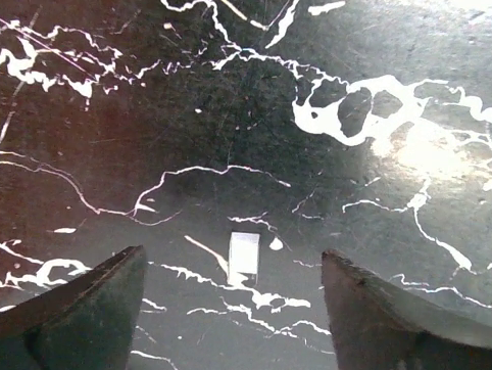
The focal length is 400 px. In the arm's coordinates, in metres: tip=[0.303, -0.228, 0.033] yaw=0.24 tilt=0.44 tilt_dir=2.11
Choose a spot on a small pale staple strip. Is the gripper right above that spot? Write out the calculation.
Small pale staple strip: at (243, 257)
Going straight down, the gripper lands at: (239, 229)
Error right in the image ≈ 0.002 m
Error up in the image ≈ -0.014 m
Image right, in the arm's axes = (cos(yaw), sin(yaw)) = (cos(0.24), sin(0.24)) = (0.971, 0.238)
Image up, in the arm's axes = (-sin(yaw), cos(yaw)) = (-0.238, 0.971)
Move = error right × image right + error up × image up = 0.002 × (0.971, 0.238) + (-0.014) × (-0.238, 0.971) = (0.005, -0.013) m
Goal = tip + move = (0.303, -0.228) + (0.005, -0.013) = (0.308, -0.241) m
Length of the move = √(0.005² + (-0.013)²) = 0.014 m
Lined up (within 0.02 m)? 0.014 < 0.02, so yes
